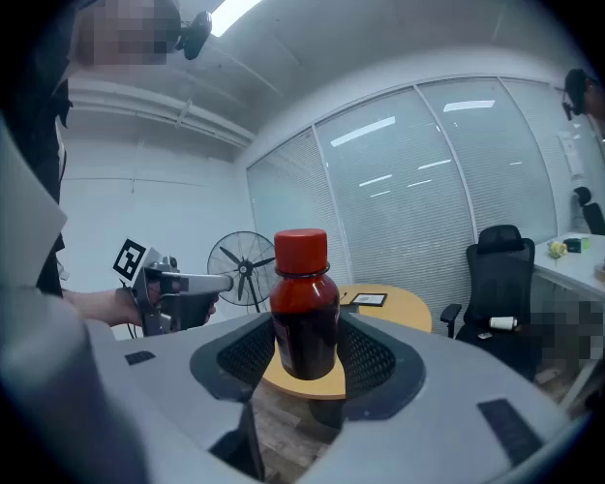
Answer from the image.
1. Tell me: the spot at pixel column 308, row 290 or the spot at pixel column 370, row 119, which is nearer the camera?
the spot at pixel column 308, row 290
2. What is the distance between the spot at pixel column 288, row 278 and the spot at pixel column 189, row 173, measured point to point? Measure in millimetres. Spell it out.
two thousand one hundred sixteen millimetres
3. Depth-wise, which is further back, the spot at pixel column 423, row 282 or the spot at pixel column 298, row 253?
the spot at pixel column 423, row 282
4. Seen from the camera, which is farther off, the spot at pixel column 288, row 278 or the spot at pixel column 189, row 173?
the spot at pixel column 189, row 173
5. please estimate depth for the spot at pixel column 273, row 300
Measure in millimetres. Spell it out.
eighty-seven millimetres
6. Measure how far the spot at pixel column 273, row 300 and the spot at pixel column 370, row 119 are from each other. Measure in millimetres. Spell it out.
one thousand six hundred three millimetres
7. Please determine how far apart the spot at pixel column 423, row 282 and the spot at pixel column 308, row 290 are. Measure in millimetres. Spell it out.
one thousand three hundred fifty-eight millimetres
